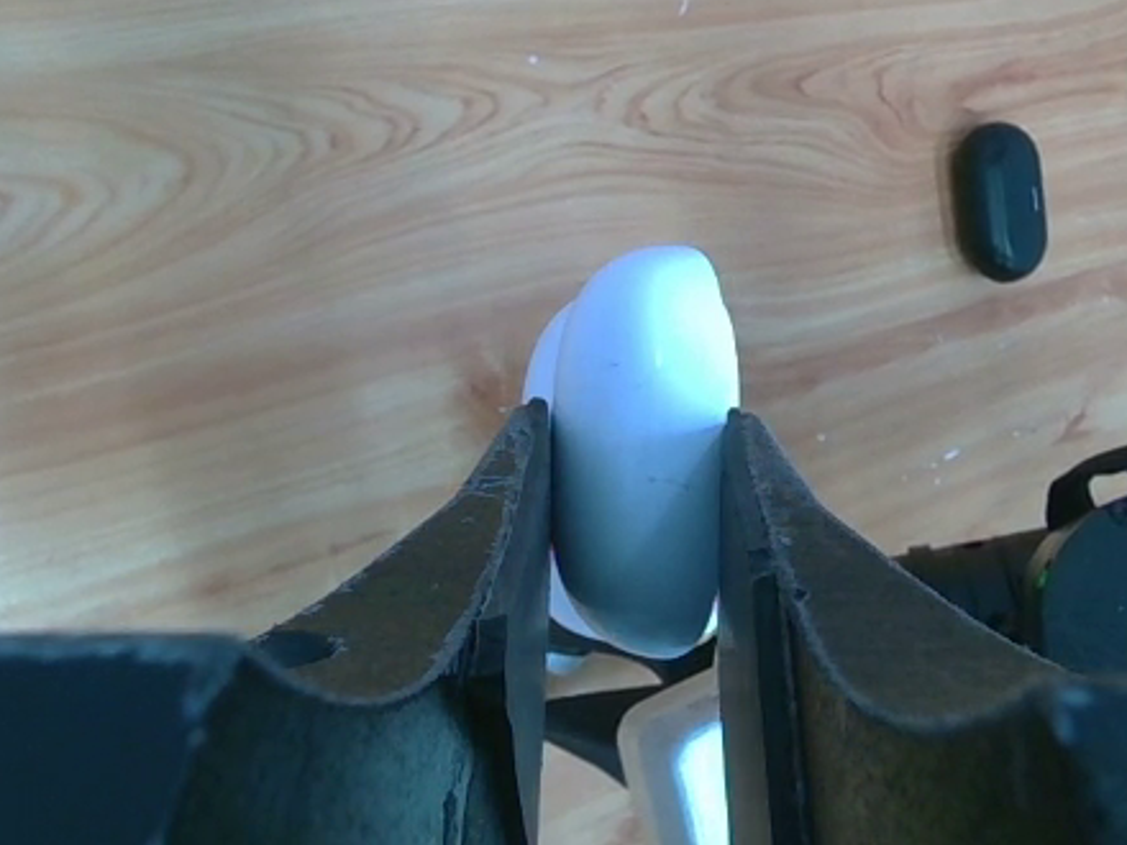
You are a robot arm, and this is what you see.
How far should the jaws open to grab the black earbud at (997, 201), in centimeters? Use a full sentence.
The breadth of the black earbud at (997, 201) is about 3.9 cm.
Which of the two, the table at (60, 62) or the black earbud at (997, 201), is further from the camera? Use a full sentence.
Of the two, the table at (60, 62) and the black earbud at (997, 201), the farther is the black earbud.
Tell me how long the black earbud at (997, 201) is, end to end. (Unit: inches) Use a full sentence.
The real-world length of the black earbud at (997, 201) comes to approximately 2.6 in.
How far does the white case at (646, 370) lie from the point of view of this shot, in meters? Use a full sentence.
In camera coordinates, the white case at (646, 370) has a depth of 0.135 m.
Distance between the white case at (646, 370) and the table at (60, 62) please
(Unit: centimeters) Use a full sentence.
The actual distance between the white case at (646, 370) and the table at (60, 62) is close to 25.6 cm.
